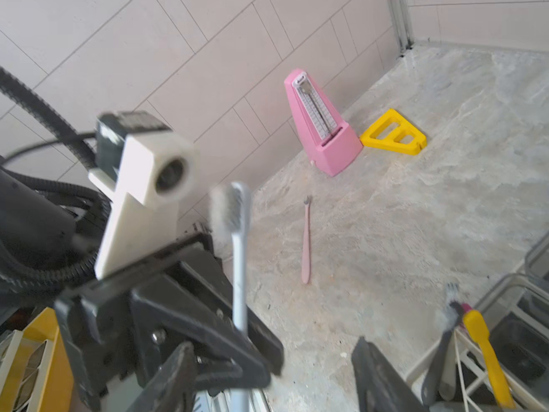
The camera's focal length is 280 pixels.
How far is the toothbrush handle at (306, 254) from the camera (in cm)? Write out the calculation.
Real size ≈ 16.0 cm
Endpoints: (306, 204), (306, 283)
Size in the image = 283 − 204 = 79 px
Distance = focal length × real size ÷ size in the image = 280 × 16.0 ÷ 79 = 56.7 cm
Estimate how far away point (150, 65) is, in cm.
58.6
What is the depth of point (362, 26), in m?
0.72
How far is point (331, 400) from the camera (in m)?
0.38
